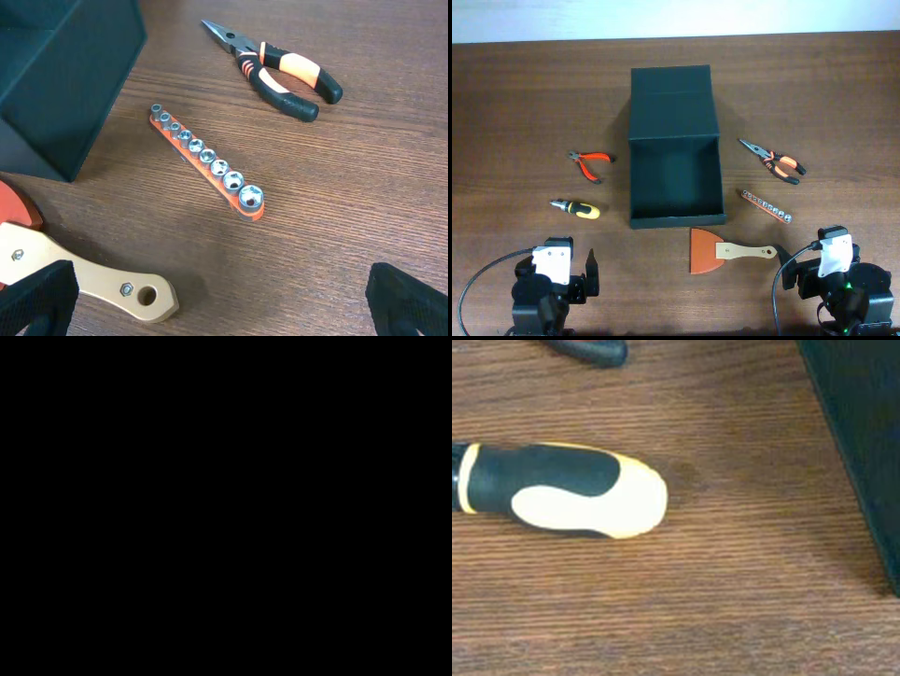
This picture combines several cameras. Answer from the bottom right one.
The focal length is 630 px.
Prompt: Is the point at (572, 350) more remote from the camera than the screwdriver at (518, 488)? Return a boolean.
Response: True

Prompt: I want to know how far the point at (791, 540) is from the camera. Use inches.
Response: 9.1 in

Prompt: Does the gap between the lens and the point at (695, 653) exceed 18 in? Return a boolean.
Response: False

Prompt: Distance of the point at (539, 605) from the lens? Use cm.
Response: 20.4 cm

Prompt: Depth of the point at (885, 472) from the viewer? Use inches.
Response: 8.8 in

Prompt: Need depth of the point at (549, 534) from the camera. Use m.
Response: 0.219 m

